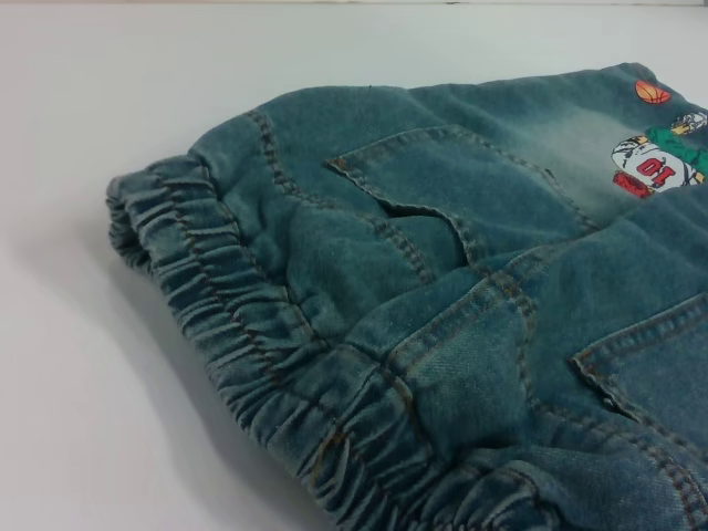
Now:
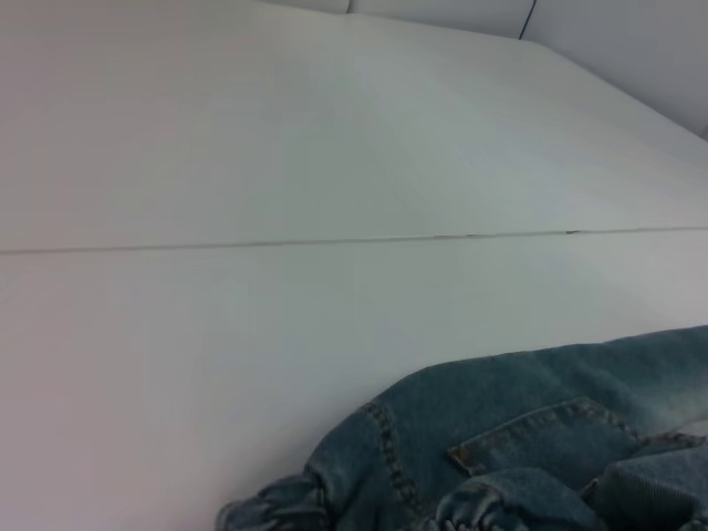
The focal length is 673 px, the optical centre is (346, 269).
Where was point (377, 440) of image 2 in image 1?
[258, 140]
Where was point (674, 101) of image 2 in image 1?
out of view
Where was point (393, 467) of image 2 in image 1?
[274, 167]
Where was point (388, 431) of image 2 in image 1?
[268, 136]
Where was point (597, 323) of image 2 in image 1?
[472, 74]
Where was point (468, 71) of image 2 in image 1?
out of view
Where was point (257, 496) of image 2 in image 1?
[145, 170]
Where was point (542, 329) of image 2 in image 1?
[420, 76]
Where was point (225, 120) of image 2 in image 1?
out of view
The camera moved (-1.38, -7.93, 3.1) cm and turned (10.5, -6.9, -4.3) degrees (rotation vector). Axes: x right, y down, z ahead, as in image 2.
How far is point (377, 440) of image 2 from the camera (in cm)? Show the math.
In image 1: (258, 140)
Lens distortion: small
Corrected for the turn = (258, 140) rotated by (-10.5, 6.9, 4.3) degrees = (346, 262)
Shift in y = 262 - 440 = -178 px
Pixels from centre = 262 - 269 = -7 px
Depth = (focal length * move down - pixels from centre * move ahead) / shift = (673 * (-7.93) - (-7) * 3.1) / (-178) = (-5336.89 - (-21.7)) / (-178) = -5315.19 / (-178) = 29.9 cm
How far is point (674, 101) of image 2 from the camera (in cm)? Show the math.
In image 1: out of view, so can't triangulate
Depth by eye ≈ 102.8 cm
